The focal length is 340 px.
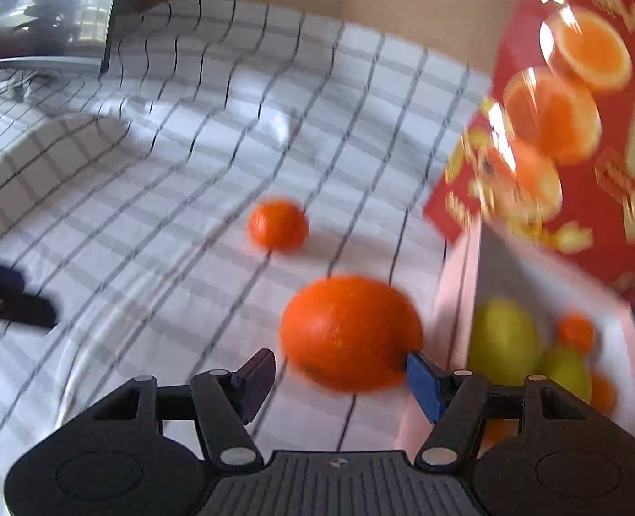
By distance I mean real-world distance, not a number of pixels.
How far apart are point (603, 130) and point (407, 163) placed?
20.8cm

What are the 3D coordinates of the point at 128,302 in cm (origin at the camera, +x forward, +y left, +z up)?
(21.1, 13.3, -3.0)

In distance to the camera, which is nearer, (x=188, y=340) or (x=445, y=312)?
(x=188, y=340)

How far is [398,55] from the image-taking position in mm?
312

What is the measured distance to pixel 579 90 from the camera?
186 mm

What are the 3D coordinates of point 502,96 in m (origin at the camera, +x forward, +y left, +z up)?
(0.245, -0.160, 0.145)

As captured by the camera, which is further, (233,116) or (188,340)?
(233,116)

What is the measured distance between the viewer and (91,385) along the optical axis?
16.4 centimetres

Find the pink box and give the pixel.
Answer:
(454, 296)

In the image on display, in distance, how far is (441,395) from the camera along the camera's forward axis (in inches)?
3.59

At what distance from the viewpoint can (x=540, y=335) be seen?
271mm

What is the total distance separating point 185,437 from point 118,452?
0.373 feet

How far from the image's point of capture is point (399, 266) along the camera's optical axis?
0.297m

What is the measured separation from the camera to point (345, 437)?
180mm

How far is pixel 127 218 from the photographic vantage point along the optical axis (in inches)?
10.50

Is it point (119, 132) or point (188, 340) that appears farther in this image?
point (119, 132)

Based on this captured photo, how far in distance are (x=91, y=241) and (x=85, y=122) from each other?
0.606 feet

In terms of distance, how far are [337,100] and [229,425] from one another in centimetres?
35.3
